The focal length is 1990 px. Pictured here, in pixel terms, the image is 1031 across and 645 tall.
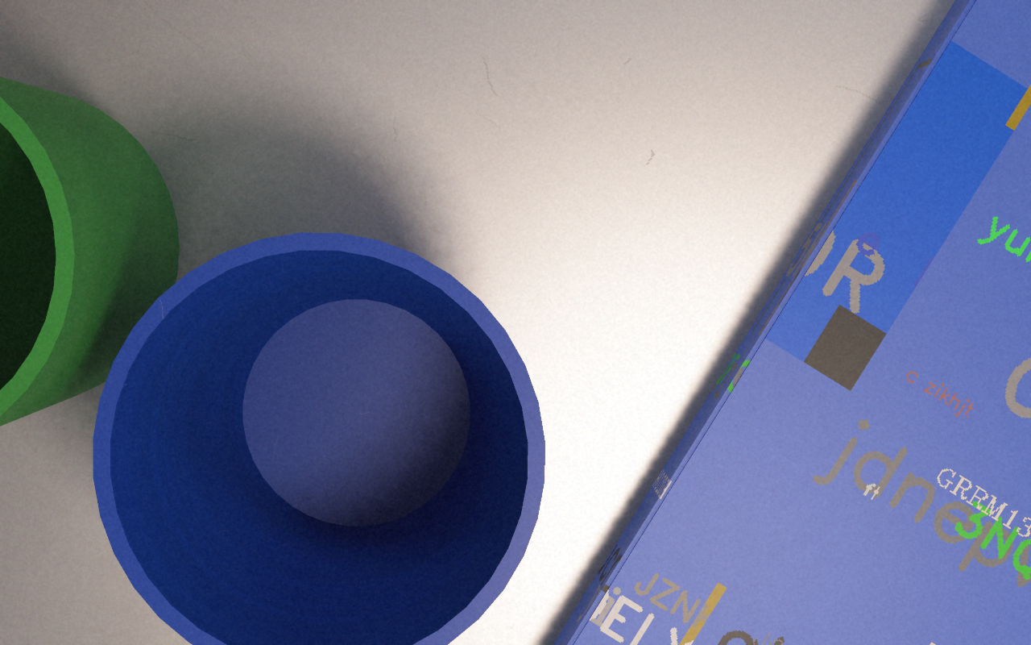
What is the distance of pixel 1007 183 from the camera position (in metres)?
0.406

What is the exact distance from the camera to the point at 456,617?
1.128ft

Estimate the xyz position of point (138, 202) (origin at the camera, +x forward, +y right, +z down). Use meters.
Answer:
(0.387, -0.073, -0.023)

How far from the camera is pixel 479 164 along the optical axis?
0.426 meters

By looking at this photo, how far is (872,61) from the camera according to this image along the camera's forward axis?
425 millimetres

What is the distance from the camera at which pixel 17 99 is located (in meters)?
0.336

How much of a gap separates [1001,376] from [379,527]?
0.133 meters

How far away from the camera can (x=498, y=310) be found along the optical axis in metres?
0.428

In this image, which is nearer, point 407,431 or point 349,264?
point 349,264

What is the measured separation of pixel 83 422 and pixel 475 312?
4.93 inches

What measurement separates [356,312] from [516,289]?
3.5cm

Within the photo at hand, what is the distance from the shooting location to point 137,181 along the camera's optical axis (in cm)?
39.4

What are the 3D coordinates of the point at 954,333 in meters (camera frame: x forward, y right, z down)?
(0.408, 0.090, 0.002)

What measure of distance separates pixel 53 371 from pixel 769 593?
15.7 cm

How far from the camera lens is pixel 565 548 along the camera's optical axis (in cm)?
43.1

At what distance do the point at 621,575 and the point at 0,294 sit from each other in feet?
0.473

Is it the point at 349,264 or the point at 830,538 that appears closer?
the point at 349,264

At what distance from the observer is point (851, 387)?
16.07 inches

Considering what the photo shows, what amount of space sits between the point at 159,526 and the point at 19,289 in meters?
0.087

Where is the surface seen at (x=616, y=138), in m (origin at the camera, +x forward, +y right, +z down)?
(0.426, 0.022, -0.039)
